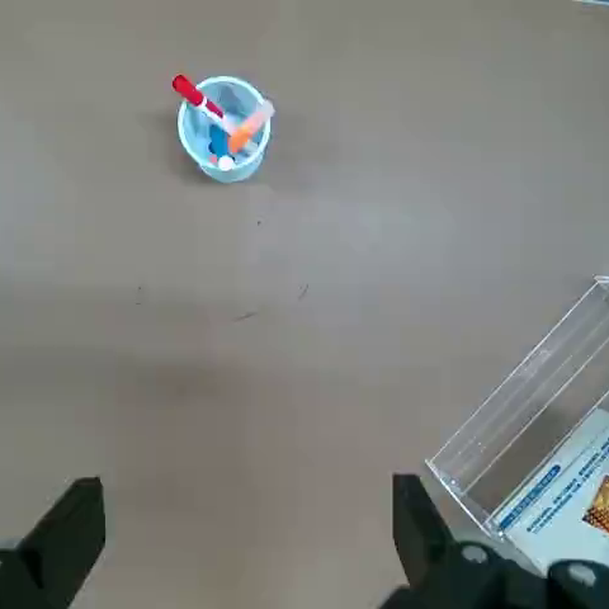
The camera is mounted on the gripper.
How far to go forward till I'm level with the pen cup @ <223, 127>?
37.2 centimeters
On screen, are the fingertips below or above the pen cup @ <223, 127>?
below
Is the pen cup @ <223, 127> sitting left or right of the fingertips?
left
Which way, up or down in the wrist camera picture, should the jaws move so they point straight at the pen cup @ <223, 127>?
up
